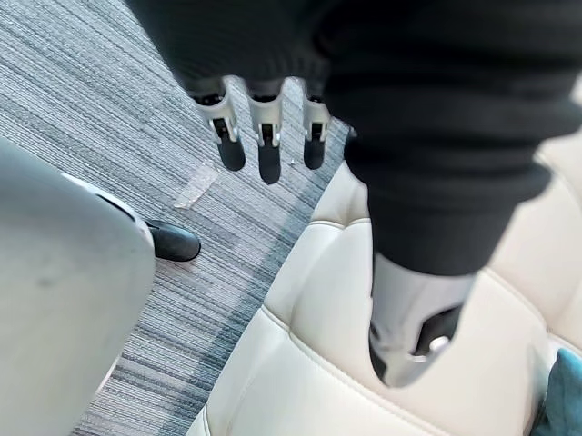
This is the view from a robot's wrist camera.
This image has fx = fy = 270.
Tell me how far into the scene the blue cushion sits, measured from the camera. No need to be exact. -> 34 cm
